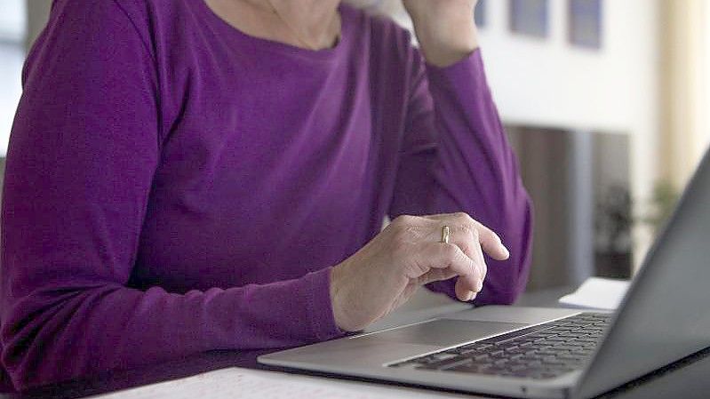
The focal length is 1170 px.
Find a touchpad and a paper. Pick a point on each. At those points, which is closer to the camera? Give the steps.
Touchpad: at (443, 331), depth ≈ 90.7 cm
Paper: at (597, 294), depth ≈ 115.8 cm
Comparison: 90.7 < 115.8
Closer: touchpad
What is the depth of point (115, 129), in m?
0.937
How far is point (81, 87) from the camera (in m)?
0.933
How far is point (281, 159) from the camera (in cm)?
114.2
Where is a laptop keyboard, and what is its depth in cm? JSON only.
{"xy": [522, 350], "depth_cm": 79.7}
